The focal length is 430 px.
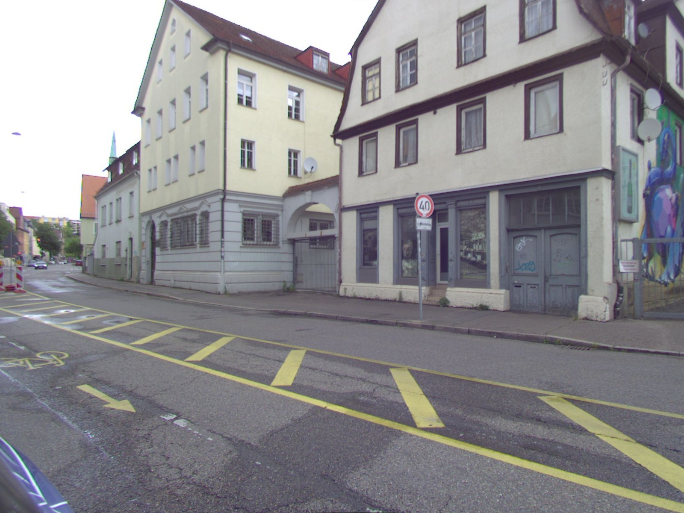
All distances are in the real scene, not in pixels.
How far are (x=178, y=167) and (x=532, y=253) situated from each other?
60.5 ft

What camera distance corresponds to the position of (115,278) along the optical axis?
33.8 meters

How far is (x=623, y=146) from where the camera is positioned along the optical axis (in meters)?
10.6

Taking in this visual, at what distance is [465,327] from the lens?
980cm

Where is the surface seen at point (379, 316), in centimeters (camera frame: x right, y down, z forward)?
(104, 162, 1165)

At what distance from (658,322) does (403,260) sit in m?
7.81

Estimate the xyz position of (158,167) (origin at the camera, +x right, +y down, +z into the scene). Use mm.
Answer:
(-10691, -5050, 25417)

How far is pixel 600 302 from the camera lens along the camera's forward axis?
10.1 m

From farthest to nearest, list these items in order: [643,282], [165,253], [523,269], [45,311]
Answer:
[165,253] > [45,311] > [523,269] > [643,282]

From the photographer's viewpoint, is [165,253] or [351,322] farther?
[165,253]

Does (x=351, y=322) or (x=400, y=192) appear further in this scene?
(x=400, y=192)

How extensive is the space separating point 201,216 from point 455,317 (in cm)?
1400

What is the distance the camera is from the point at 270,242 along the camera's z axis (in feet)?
68.5

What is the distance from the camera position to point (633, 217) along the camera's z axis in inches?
434

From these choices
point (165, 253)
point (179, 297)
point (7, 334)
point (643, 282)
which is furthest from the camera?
point (165, 253)

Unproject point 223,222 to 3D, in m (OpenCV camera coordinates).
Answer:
(-5.26, -1.47, 19.30)

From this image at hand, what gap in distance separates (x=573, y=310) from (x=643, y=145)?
5338 millimetres

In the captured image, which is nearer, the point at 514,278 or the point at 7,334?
the point at 7,334

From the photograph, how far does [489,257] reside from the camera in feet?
41.1

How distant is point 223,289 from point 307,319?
806cm

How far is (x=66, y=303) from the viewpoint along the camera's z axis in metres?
16.3

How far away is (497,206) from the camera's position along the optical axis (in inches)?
487

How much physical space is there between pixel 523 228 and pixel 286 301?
29.4 feet
